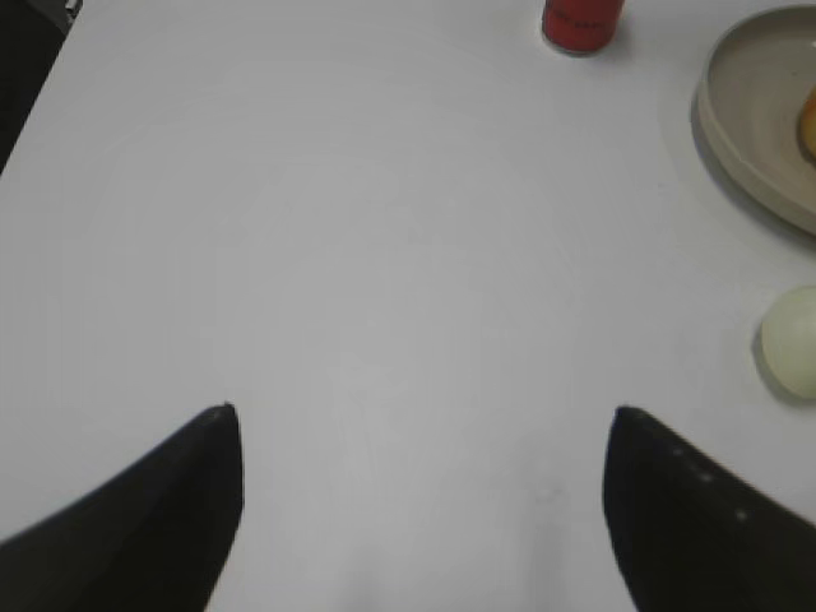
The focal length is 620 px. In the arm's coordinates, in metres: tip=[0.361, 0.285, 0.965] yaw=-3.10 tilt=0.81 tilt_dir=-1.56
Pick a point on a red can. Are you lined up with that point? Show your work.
Red can: at (579, 26)
Going straight down, the gripper lands at: (402, 539)
Gap right in the picture ≈ 0.118 m
Gap up in the picture ≈ 0.332 m
Picture right, in the arm's axes = (cos(yaw), sin(yaw)) = (cos(-3.10), sin(-3.10)) = (-0.999, -0.042)
Picture up, in the arm's axes = (-sin(yaw), cos(yaw)) = (0.042, -0.999)
Move = gap right × picture right + gap up × picture up = 0.118 × (-0.999, -0.042) + 0.332 × (0.042, -0.999) = (-0.104, -0.337) m
New position = tip + move = (0.361, 0.285) + (-0.104, -0.337) = (0.257, -0.052) m
Distance to move = √((-0.104)² + (-0.337)²) = 0.353 m
Lined up (within 0.02 m)? 0.353 ≥ 0.02, so no
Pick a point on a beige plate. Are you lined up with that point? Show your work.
Beige plate: at (757, 82)
Going straight down, the gripper lands at: (402, 539)
Gap right in the picture ≈ 0.237 m
Gap up in the picture ≈ 0.290 m
Picture right, in the arm's axes = (cos(yaw), sin(yaw)) = (cos(-3.10), sin(-3.10)) = (-0.999, -0.042)
Picture up, in the arm's axes = (-sin(yaw), cos(yaw)) = (0.042, -0.999)
Move = gap right × picture right + gap up × picture up = 0.237 × (-0.999, -0.042) + 0.290 × (0.042, -0.999) = (-0.225, -0.300) m
New position = tip + move = (0.361, 0.285) + (-0.225, -0.300) = (0.136, -0.015) m
Distance to move = √((-0.225)² + (-0.300)²) = 0.375 m
Lined up (within 0.02 m)? 0.375 ≥ 0.02, so no
